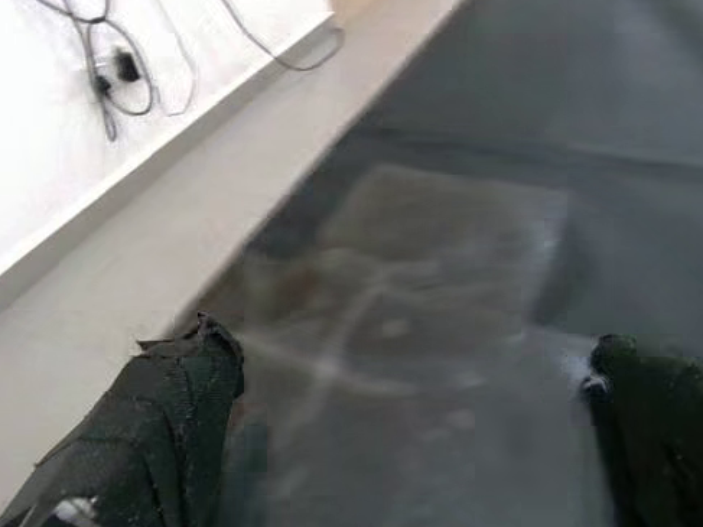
sensor-to-spot at pixel 286,513 distance (millimeters): 98
lens-to-spot at pixel 185,109 distance (millimeters): 1322
farther object (the spot at pixel 49,36 | the spot at pixel 695,448): spot at pixel 49,36
nearest pick (the spot at pixel 127,74, the spot at pixel 143,413): spot at pixel 143,413
estimated depth of the spot at pixel 700,516 (millimeters): 68
distance between the spot at pixel 127,74 and the spot at pixel 49,36 (millimeters): 167
real distance the spot at pixel 695,448 to the spot at pixel 185,109 (millimeters): 1365
